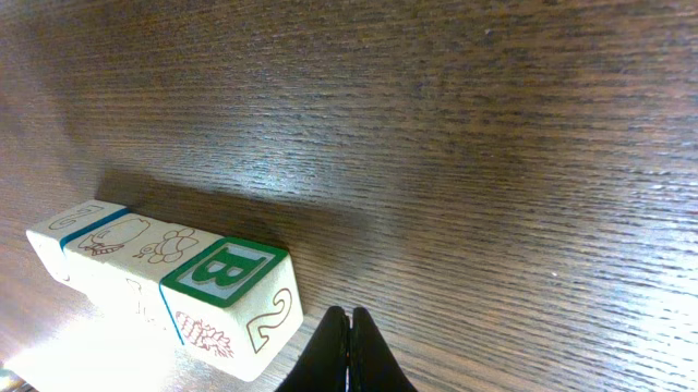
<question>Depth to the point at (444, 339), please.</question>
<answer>about 101 millimetres</answer>
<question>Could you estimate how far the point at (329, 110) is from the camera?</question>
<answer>about 88 millimetres</answer>
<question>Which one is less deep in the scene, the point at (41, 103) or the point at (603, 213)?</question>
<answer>the point at (603, 213)</answer>
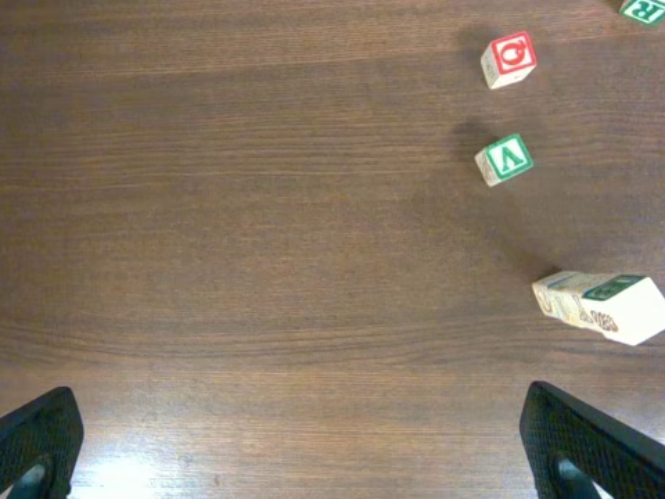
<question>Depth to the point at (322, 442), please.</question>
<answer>about 401 millimetres</answer>
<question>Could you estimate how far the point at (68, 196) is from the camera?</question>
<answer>about 420 millimetres</answer>
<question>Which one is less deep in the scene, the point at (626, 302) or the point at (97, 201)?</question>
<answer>the point at (626, 302)</answer>
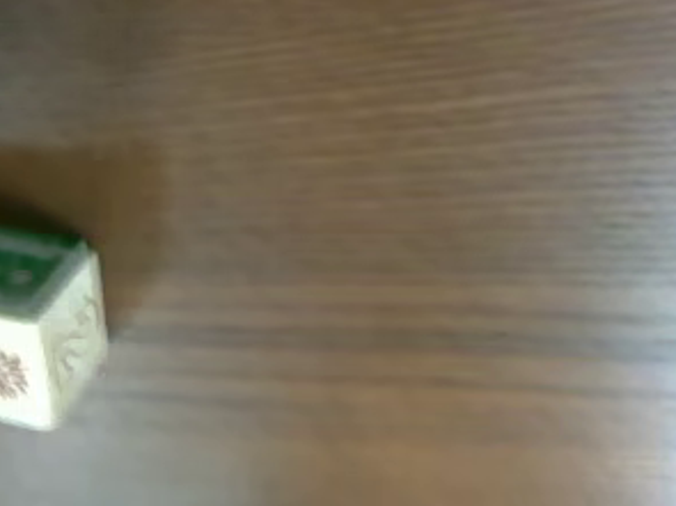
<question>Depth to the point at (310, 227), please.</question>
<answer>about 154 millimetres</answer>
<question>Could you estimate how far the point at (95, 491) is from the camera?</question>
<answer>about 214 millimetres</answer>
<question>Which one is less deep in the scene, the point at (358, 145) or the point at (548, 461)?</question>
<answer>the point at (358, 145)</answer>
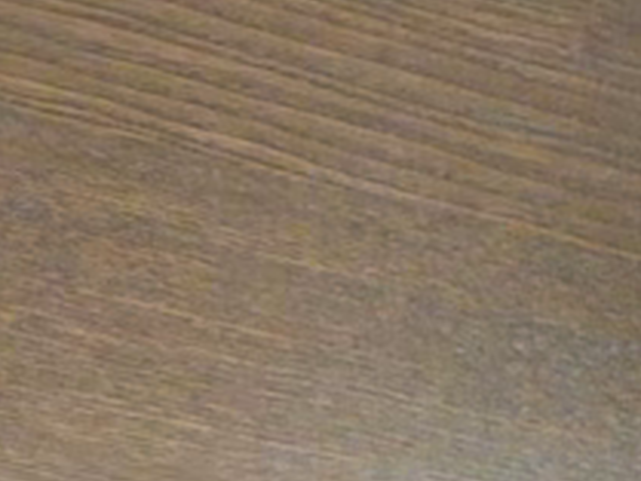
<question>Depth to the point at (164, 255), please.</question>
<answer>about 270 millimetres</answer>
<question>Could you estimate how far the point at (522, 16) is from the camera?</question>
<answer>about 284 millimetres</answer>
